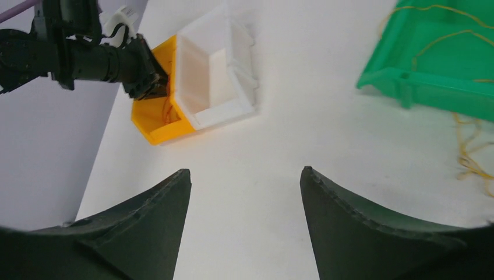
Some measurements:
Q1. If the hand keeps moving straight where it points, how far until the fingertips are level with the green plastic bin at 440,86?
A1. 9.7 cm or so.

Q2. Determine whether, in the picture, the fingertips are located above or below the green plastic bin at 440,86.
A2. In the picture, the fingertips are below the green plastic bin at 440,86.

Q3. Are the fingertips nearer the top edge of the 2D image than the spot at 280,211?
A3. Yes.

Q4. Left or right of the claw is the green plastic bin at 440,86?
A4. Right, no doubt.

